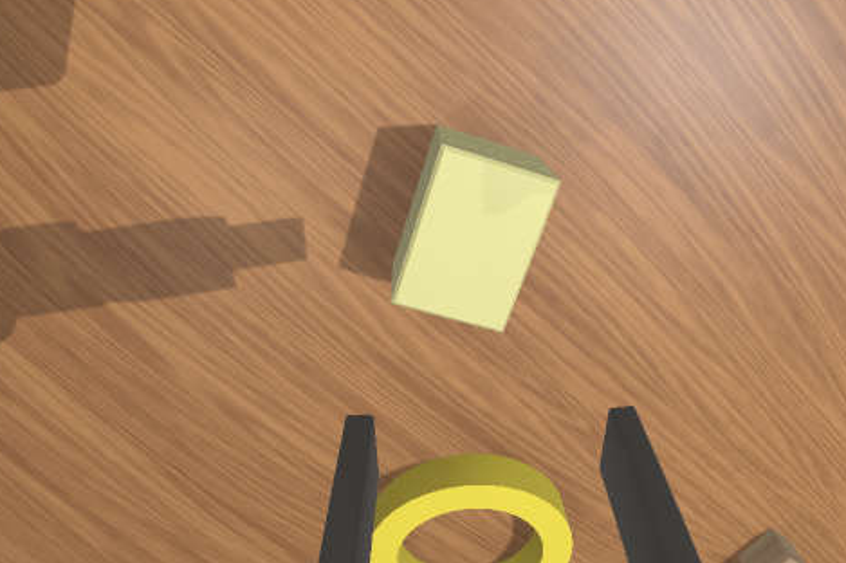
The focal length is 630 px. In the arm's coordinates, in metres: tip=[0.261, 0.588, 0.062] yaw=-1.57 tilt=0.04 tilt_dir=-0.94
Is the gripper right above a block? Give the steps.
Block: pixel (471, 230)
Spot straight below the gripper: (457, 254)
Error right in the picture ≈ 0.005 m
Error up in the picture ≈ 0.010 m
Picture right, in the arm's axes = (cos(yaw), sin(yaw)) = (cos(-1.57), sin(-1.57)) = (0.001, -1.000)
Picture up, in the arm's axes = (-sin(yaw), cos(yaw)) = (1.000, 0.001)
Move = error right × picture right + error up × picture up = 0.005 × (0.001, -1.000) + 0.010 × (1.000, 0.001) = (0.010, -0.005) m
New position = tip + move = (0.261, 0.588) + (0.010, -0.005) = (0.271, 0.583) m
Distance to move = √(0.010² + (-0.005)²) = 0.011 m
Lined up (within 0.02 m)? 0.011 < 0.02, so yes
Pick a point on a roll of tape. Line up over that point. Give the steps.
Roll of tape: pixel (459, 491)
Spot straight below the gripper: (457, 254)
Error right in the picture ≈ 0.002 m
Error up in the picture ≈ -0.126 m
Picture right, in the arm's axes = (cos(yaw), sin(yaw)) = (cos(-1.57), sin(-1.57)) = (0.001, -1.000)
Picture up, in the arm's axes = (-sin(yaw), cos(yaw)) = (1.000, 0.001)
Move = error right × picture right + error up × picture up = 0.002 × (0.001, -1.000) + (-0.126) × (1.000, 0.001) = (-0.126, -0.002) m
New position = tip + move = (0.261, 0.588) + (-0.126, -0.002) = (0.135, 0.586) m
Distance to move = √((-0.126)² + (-0.002)²) = 0.126 m
Lined up before moving (within 0.02 m)? 0.126 ≥ 0.02, so no
